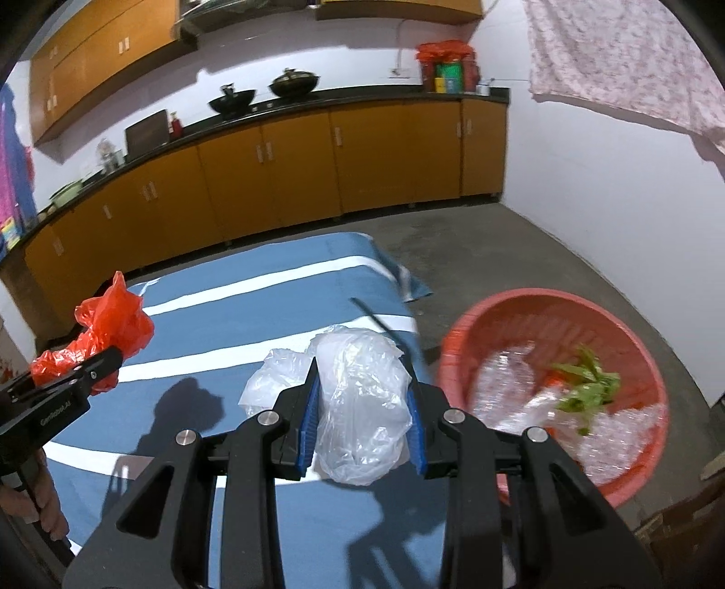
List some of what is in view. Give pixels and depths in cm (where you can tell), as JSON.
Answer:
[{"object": "red basket", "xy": [604, 344]}, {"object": "grey concrete floor", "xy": [498, 253], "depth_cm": 128.8}, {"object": "clear plastic bag", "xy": [362, 398]}]

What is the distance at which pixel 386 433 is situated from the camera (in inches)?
3.44

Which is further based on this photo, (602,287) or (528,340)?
(602,287)

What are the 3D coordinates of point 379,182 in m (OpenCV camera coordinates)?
(0.096, -0.656, 1.549)

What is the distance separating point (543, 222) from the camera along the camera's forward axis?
4.654 ft

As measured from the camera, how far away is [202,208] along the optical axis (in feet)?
4.532

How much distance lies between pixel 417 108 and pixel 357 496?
1.681m

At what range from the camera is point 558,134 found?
1.044 m

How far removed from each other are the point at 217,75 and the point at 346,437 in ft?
7.307

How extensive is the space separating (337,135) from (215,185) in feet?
2.393

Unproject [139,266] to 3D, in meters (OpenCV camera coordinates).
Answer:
(-1.524, -0.195, 1.452)

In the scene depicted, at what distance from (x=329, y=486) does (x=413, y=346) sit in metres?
0.150

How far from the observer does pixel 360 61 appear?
147.2cm

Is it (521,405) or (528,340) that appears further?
(528,340)

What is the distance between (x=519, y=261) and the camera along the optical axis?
121.6cm

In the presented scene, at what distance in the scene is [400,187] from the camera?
1592mm

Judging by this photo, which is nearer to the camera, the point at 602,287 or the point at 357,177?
the point at 602,287

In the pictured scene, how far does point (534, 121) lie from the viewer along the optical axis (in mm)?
1171
